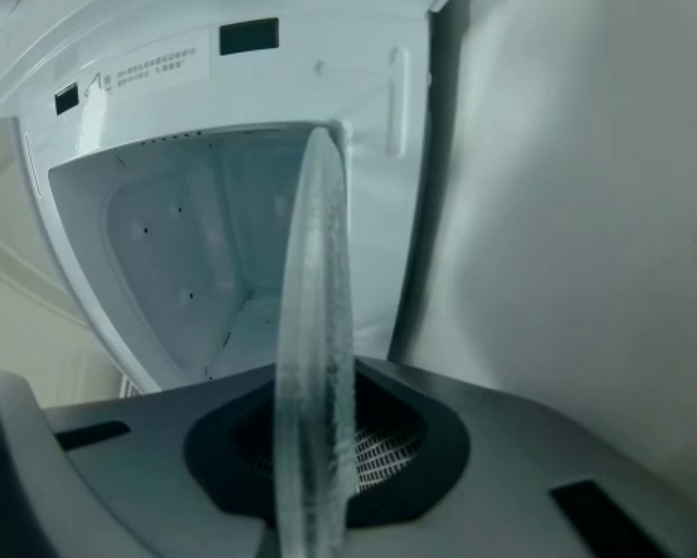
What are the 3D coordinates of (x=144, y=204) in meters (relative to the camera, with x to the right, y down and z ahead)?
(-0.198, -0.067, 0.162)

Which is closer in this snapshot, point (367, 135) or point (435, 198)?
point (367, 135)

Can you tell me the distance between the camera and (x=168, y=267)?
0.212 m

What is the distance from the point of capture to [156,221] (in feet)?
0.611

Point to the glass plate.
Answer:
(312, 383)

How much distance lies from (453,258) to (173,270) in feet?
0.921

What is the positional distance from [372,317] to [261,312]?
0.314 metres

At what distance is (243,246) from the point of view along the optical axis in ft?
1.192

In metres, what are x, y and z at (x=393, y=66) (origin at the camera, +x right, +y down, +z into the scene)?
(0.017, -0.071, 0.057)

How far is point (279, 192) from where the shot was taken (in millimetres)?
316

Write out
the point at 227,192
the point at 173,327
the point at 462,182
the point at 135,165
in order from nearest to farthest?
the point at 462,182 < the point at 135,165 < the point at 173,327 < the point at 227,192

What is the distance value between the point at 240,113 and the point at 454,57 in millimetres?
91

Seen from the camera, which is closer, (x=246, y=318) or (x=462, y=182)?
(x=462, y=182)

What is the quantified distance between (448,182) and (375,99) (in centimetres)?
5.0

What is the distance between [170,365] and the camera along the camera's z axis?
188 millimetres

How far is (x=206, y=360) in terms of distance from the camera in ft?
0.860

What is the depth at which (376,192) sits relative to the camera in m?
0.083

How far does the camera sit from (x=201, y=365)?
0.250 m
